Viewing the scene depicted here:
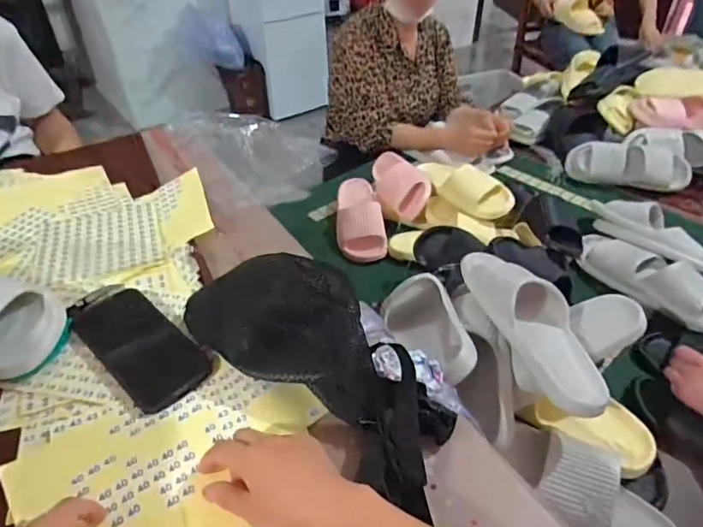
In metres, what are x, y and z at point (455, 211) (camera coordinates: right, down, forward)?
(0.222, -0.111, 1.048)

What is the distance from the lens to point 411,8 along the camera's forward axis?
4.766 ft

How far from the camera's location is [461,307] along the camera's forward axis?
681mm

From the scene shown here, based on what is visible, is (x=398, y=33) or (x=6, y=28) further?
(x=398, y=33)

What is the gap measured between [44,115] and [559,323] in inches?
53.50

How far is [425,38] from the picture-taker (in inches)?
60.82

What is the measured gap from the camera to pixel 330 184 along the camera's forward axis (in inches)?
51.17

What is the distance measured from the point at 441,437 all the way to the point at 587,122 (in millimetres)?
1289

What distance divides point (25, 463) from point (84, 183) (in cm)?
52.7

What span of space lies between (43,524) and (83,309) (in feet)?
0.887

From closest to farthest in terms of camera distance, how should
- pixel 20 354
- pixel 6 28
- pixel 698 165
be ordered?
1. pixel 20 354
2. pixel 6 28
3. pixel 698 165

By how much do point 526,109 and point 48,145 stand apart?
141.9 centimetres

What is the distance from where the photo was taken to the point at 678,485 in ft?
2.256

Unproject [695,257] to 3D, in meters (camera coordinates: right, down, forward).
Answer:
(0.657, -0.012, 0.932)

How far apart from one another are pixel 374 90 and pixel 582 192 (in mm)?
640

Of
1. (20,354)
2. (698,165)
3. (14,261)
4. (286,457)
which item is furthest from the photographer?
(698,165)

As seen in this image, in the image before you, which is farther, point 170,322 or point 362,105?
point 362,105

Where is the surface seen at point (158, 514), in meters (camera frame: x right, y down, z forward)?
(-0.160, 0.209, 0.406)

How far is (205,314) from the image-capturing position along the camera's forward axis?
1.785ft

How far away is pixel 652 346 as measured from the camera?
2.794 ft

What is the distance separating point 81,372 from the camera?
0.515 metres

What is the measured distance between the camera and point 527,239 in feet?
3.433

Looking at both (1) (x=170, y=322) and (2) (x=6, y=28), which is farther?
(2) (x=6, y=28)
